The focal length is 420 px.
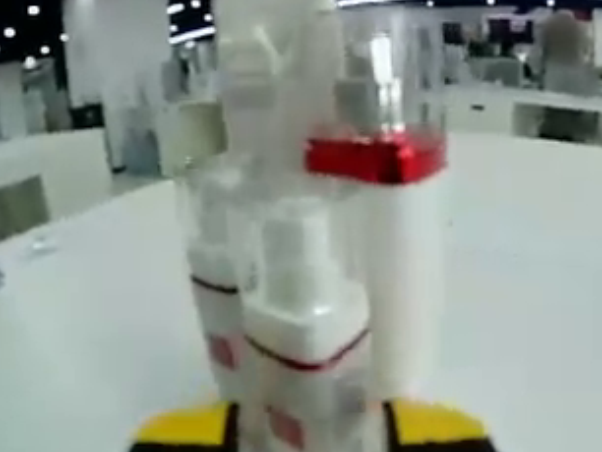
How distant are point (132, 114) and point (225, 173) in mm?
4443

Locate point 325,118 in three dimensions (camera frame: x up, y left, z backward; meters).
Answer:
(0.032, -0.007, -0.118)

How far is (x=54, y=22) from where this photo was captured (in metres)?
4.326

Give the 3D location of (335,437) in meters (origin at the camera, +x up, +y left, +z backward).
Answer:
(-0.061, -0.010, -0.108)

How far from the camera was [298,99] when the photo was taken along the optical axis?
0.427 ft

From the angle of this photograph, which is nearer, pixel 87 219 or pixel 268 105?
pixel 268 105

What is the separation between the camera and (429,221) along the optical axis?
4.45 inches

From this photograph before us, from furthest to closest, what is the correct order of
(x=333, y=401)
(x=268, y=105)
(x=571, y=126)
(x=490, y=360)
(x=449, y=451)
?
(x=571, y=126) → (x=490, y=360) → (x=268, y=105) → (x=333, y=401) → (x=449, y=451)

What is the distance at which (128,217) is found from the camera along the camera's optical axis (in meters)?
0.492

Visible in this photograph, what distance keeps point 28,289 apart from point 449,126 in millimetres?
2101

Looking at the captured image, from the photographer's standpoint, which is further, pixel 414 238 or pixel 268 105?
pixel 268 105

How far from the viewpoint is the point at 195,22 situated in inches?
193.78

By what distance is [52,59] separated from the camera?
4.476 m

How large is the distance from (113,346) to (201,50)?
5.457m

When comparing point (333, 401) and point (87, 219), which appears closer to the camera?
point (333, 401)

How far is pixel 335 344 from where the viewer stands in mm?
99

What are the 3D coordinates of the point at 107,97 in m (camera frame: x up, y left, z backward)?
(1.415, 2.148, -4.040)

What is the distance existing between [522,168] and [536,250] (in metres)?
0.304

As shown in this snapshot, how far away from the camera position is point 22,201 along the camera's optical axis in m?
1.655

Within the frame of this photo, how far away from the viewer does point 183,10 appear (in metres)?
4.844

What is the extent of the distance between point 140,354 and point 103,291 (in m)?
0.106

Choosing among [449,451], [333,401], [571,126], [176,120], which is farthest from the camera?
[176,120]

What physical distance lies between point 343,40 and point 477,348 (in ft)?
0.578
